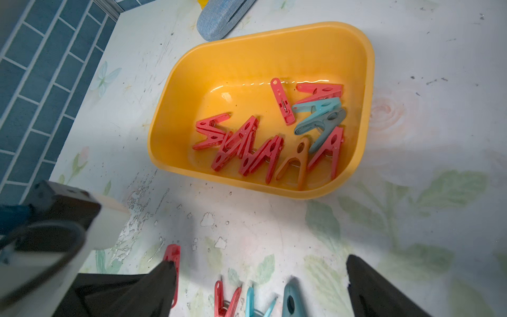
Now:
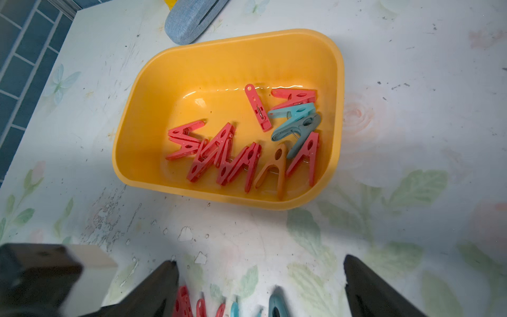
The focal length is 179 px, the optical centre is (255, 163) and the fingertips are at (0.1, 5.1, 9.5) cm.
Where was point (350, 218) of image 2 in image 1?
[372, 216]
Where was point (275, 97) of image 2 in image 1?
[300, 91]
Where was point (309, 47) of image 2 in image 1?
[338, 40]
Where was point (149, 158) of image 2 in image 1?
[178, 146]
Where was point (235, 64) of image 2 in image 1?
[262, 58]
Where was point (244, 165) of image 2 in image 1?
[266, 157]
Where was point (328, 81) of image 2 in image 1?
[356, 75]
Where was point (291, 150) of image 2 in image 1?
[314, 144]
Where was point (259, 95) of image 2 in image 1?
[284, 90]
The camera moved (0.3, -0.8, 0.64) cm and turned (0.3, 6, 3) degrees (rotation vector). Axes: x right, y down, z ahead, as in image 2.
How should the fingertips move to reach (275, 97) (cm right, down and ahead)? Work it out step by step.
In image 1: (300, 91)
Lens distortion: small
Without the rotation = (300, 91) rotated by (-0.3, -6, -3) degrees = (277, 92)
Shift in y = 92 - 97 = -5 px, too small to triangulate
Depth by eye ≈ 24.0 cm
Right of the camera ≈ 2.8 cm
Down from the camera ≈ -8.4 cm
From the fingertips = (right, down, depth) - fingertips = (2.8, -8.4, 24.0) - (0.1, 5.1, 9.5) = (2.7, -13.5, 14.5) cm
Is that point where the fingertips would close? no
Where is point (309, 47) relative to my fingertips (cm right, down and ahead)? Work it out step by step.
In image 1: (338, 40)
Lens distortion: small
Without the rotation = (338, 40) rotated by (-0.3, -6, -3) degrees = (310, 43)
Shift in y = 43 - 47 = -4 px, too small to triangulate
Depth by eye ≈ 18.2 cm
Right of the camera ≈ 5.6 cm
Down from the camera ≈ -11.1 cm
From the fingertips = (right, down, depth) - fingertips = (5.6, -11.1, 18.2) - (0.1, 5.1, 9.5) = (5.5, -16.2, 8.7) cm
Is that point where the fingertips would close? no
